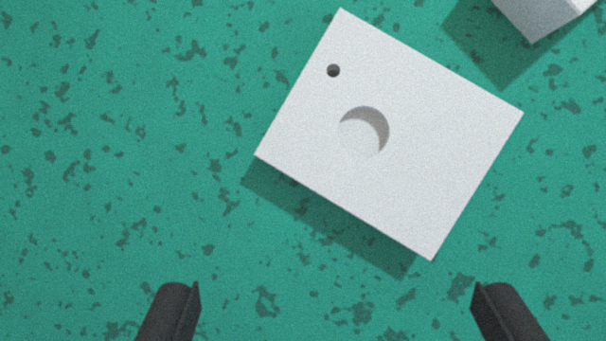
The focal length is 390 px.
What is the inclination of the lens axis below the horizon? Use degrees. Approx. 86°
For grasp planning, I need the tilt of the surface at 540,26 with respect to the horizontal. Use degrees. Approx. 90°
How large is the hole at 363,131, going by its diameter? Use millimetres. Approx. 26 millimeters
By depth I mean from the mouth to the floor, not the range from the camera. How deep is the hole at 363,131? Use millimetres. Approx. 9 millimeters
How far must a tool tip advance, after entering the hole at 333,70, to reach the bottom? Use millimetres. Approx. 14 millimeters
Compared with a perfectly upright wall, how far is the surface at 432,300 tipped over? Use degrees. Approx. 90°
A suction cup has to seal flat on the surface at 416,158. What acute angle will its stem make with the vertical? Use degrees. Approx. 0°
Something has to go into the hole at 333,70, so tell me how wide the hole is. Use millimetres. Approx. 7 millimeters
